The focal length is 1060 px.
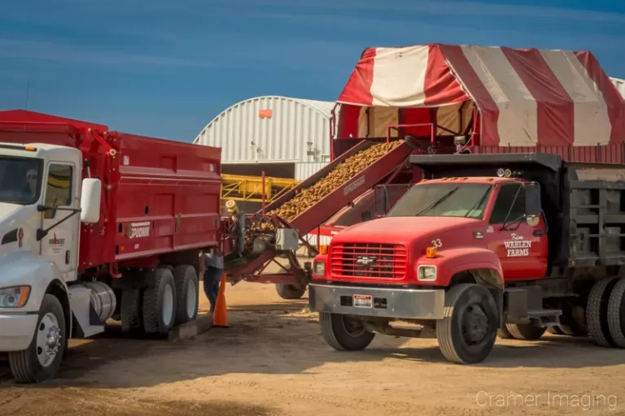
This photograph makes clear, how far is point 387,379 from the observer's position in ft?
37.0

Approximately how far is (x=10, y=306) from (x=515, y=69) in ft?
55.2

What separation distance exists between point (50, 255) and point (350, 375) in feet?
11.8

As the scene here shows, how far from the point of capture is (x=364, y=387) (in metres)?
10.8

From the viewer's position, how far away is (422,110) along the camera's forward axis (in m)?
26.3

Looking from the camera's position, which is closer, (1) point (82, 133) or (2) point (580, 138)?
(1) point (82, 133)

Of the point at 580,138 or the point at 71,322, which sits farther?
the point at 580,138

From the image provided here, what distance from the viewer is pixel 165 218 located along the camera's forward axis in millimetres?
15031

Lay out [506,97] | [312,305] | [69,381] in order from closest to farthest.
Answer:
1. [69,381]
2. [312,305]
3. [506,97]

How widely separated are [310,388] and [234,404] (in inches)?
45.7

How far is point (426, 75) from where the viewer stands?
23734 millimetres

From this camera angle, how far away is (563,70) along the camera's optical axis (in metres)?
26.2

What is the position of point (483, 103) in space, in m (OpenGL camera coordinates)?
(3.66, 2.24, -22.59)

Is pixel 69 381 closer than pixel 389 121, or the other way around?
pixel 69 381

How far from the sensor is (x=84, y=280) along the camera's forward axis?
45.0ft

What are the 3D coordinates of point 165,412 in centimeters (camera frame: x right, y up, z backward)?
(-129, -180, -927)

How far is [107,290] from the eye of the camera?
1370cm

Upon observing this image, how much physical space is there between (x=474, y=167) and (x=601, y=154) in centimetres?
1222

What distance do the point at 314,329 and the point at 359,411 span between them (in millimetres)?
6870

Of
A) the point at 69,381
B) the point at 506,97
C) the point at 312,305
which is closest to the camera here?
the point at 69,381

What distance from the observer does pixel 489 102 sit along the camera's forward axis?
22828 mm

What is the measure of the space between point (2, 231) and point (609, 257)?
26.9ft

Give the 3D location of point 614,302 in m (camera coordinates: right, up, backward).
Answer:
(4.13, -1.29, -14.41)
